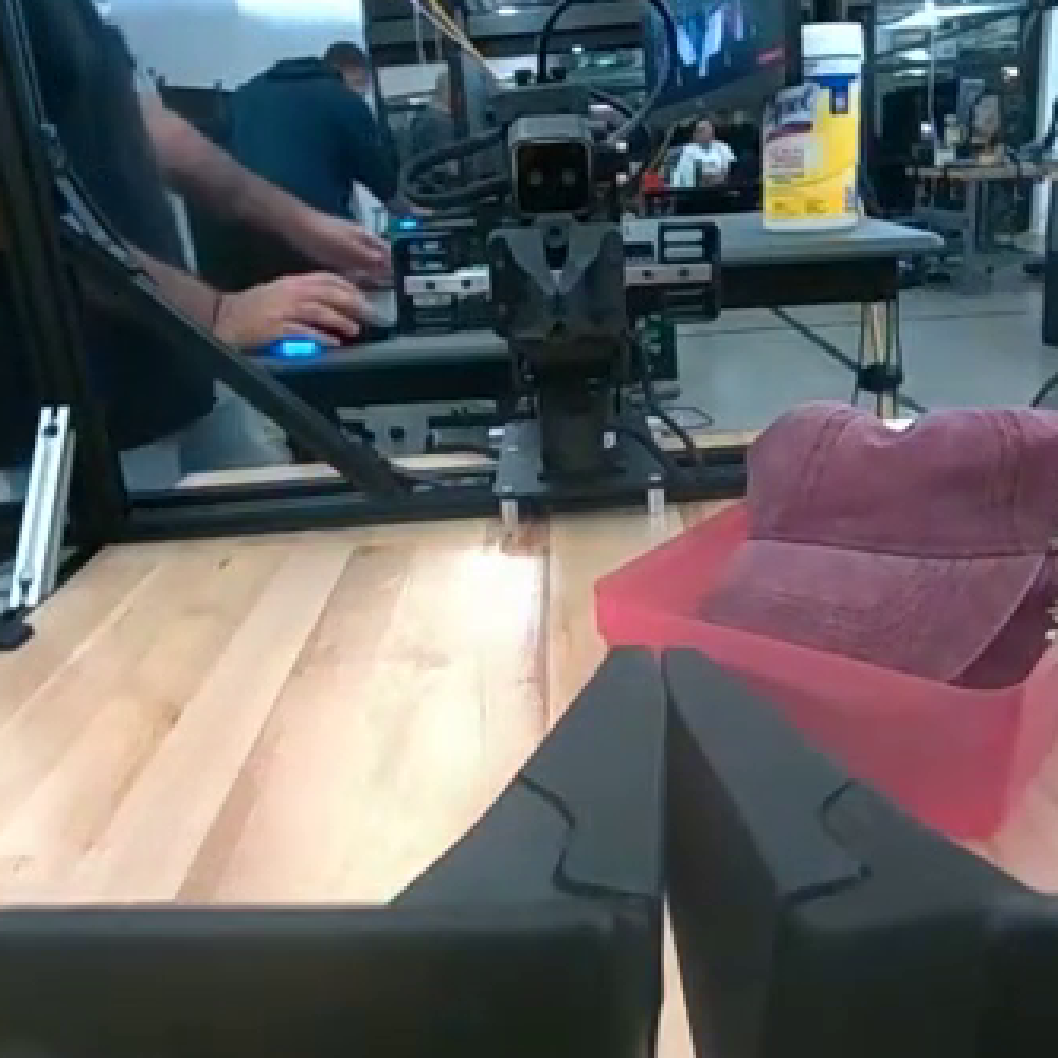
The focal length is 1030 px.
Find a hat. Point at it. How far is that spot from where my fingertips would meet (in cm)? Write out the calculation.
Where the fingertips would meet: pixel (656, 695), depth ~ 10.9 cm
Hat: pixel (891, 563), depth ~ 43.3 cm
Forward = object depth - fingertip depth = 43.3 - 10.9 = 32.4 cm
Right of the fingertips ~ 13.0 cm
Down from the fingertips ~ 0.0 cm
Distance = sqrt(forward**2 + right**2 + down**2) = sqrt(32.4**2 + 13.0**2 + 0.0**2) = 34.9 cm
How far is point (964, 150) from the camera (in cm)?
528.8
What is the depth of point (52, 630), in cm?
63.0
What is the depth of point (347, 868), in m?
0.393
